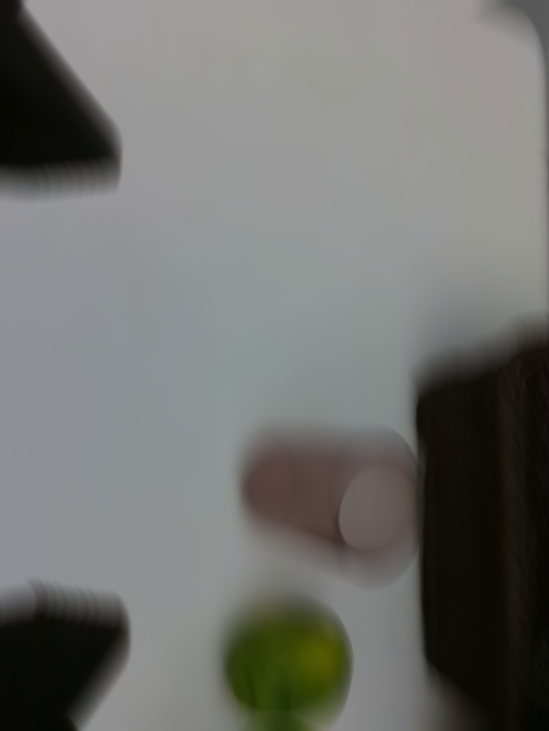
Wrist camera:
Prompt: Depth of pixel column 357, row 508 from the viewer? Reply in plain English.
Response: About 0.395 m from the camera.

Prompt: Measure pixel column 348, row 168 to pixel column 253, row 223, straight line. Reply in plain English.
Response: Just about 0.095 m.

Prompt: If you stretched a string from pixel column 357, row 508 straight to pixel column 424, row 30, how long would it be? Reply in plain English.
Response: I'd say 0.372 m.

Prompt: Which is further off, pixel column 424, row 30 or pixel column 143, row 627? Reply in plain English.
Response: Pixel column 424, row 30 is further away.

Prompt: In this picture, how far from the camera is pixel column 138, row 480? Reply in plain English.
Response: Its depth is about 0.396 m.

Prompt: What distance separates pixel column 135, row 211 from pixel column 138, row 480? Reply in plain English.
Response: Around 0.152 m, point to point.

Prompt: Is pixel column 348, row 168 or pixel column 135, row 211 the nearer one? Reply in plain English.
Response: I'd say pixel column 135, row 211.

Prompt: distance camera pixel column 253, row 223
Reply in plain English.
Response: Roughly 0.441 m from the viewpoint.

